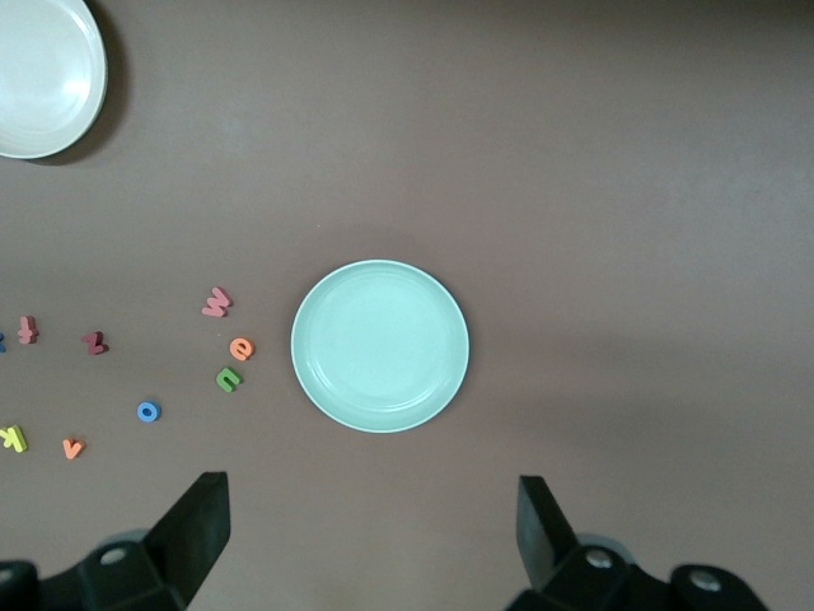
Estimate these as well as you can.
The real-world width of the blue plate is close to 20 cm.
The camera is separated from the blue plate by 57 cm.
